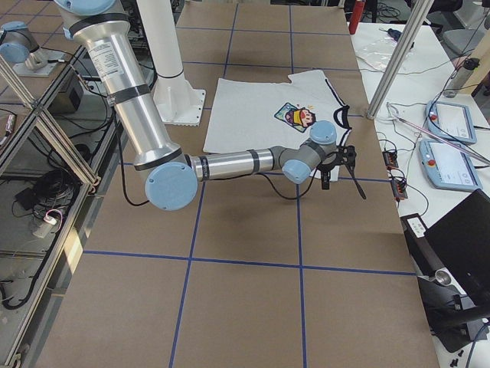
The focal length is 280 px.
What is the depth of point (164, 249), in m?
1.045
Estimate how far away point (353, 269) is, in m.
1.004
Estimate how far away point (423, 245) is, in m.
1.089
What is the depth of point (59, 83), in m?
1.689
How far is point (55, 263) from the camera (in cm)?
175.3
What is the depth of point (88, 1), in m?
0.506
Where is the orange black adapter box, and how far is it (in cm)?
(390, 157), 138.4 cm
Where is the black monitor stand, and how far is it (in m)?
(453, 318), 0.908 m
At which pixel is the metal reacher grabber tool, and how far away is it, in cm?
(393, 112), 162.1 cm
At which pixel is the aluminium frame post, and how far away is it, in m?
(416, 15), 1.028 m
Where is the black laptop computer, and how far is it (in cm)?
(458, 241), 88.2 cm
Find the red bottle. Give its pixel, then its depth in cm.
(357, 12), 200.2 cm
